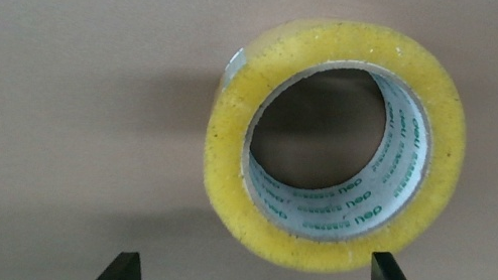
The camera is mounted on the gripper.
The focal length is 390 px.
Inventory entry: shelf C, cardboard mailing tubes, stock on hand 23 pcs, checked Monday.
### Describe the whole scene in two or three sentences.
A thick roll of yellowish tape lies on a plain brownish-grey surface, with green print repeated on the inside of its pale core. Soft shadows fall across the surface. Two dark tips, likely the gripper's fingers, poke in at the bottom edge.

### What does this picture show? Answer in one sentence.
It shows a roll of yellowish packing tape resting on a plain, brownish-grey surface.

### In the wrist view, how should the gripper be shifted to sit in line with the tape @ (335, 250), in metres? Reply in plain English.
To line the gripper up with the tape @ (335, 250), it should move 0.032 m to the right and 0.007 m up.

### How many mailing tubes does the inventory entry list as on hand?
The entry lists 23 pcs on hand.

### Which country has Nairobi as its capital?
Nairobi is the capital of Kenya.

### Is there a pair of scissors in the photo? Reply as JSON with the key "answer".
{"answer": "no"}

